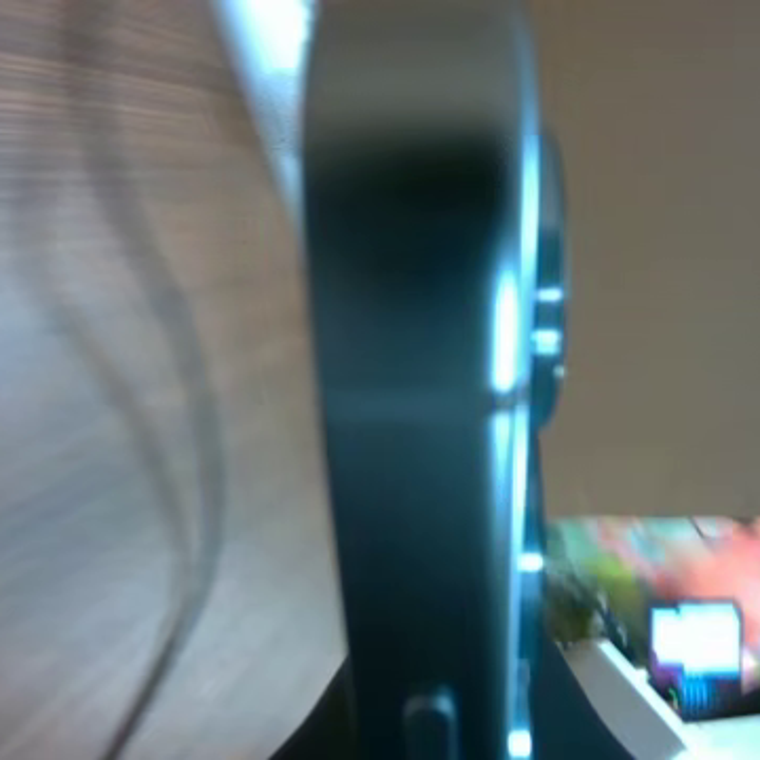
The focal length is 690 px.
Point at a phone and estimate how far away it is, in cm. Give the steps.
Location: (695, 623)
Endpoints: (651, 659), (742, 659)
Size in pixels = 742 - 651 = 91 px
Real size ≈ 33.7 cm
Depth = focal length * real size / size in pixels = 690 * 33.7 / 91 = 255.5 cm
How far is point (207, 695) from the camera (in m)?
0.35
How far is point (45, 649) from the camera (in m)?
0.26
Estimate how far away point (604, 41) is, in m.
0.77
